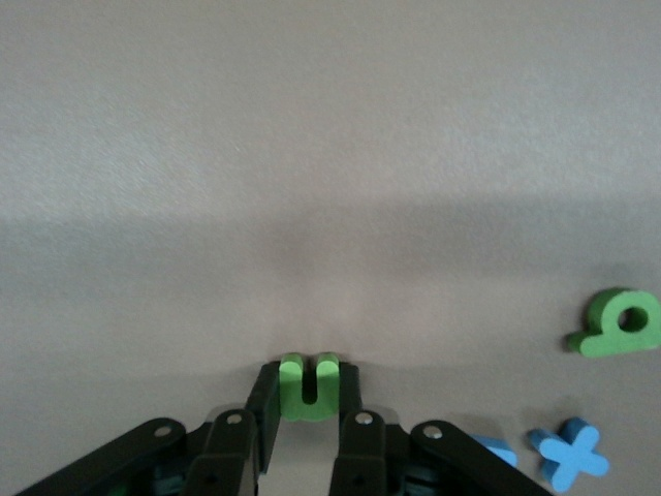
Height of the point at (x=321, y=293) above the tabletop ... 0.00 metres
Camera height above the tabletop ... 0.15 metres
